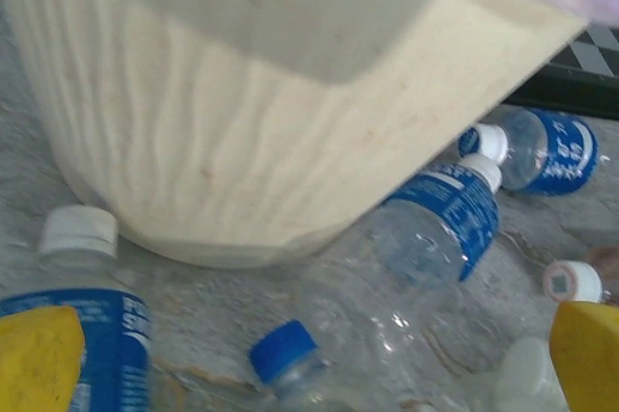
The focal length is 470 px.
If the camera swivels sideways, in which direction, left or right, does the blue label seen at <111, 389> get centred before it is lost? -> left
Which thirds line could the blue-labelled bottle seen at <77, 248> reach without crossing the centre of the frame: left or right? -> left
